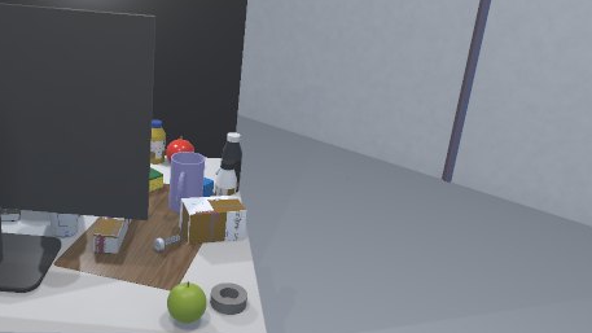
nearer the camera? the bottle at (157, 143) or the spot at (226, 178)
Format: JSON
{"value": "spot at (226, 178)"}
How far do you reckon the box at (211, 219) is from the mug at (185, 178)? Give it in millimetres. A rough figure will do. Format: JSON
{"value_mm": 133}
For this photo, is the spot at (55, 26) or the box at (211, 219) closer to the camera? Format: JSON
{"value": "spot at (55, 26)"}
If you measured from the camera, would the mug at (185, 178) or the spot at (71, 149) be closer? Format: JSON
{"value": "spot at (71, 149)"}
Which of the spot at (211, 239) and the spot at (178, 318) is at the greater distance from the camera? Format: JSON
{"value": "spot at (211, 239)"}
